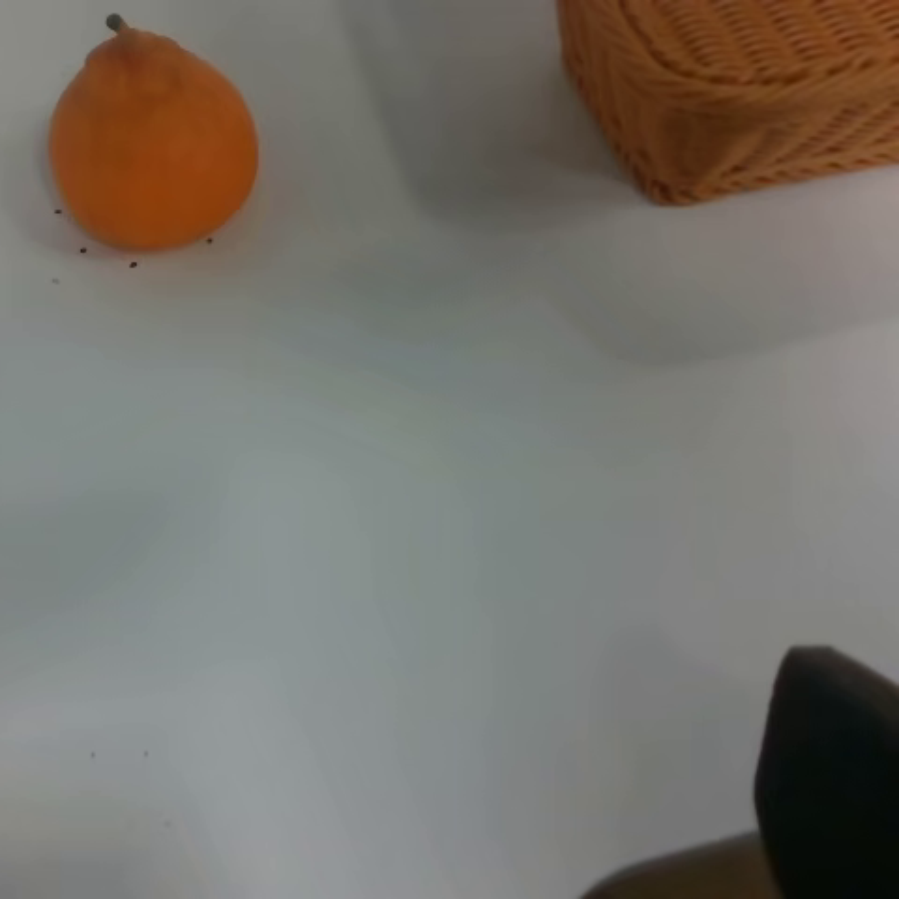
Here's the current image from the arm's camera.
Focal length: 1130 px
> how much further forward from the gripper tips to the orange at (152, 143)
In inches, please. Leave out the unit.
13.2
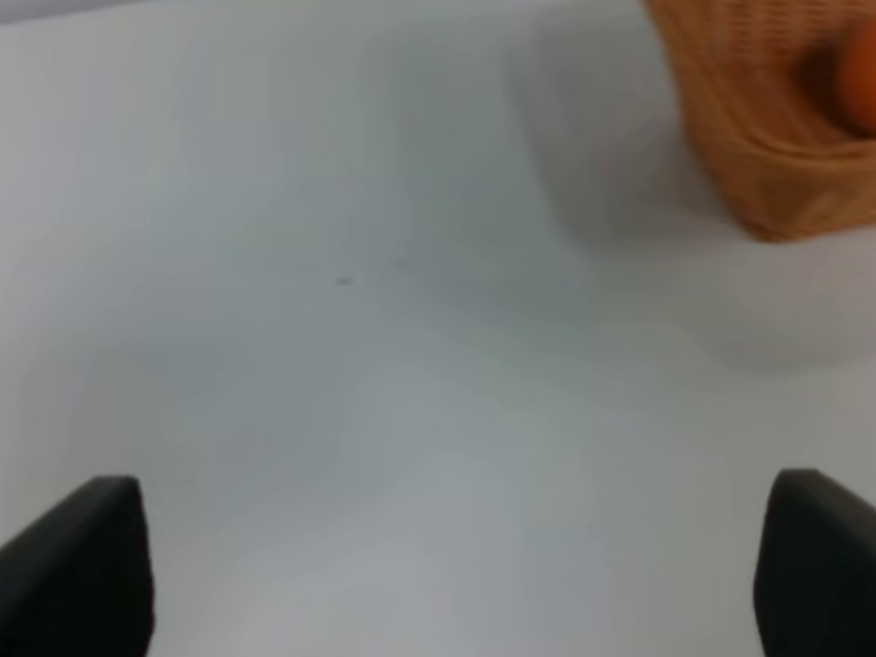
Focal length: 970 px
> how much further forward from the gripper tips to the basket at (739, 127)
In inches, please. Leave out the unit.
12.8
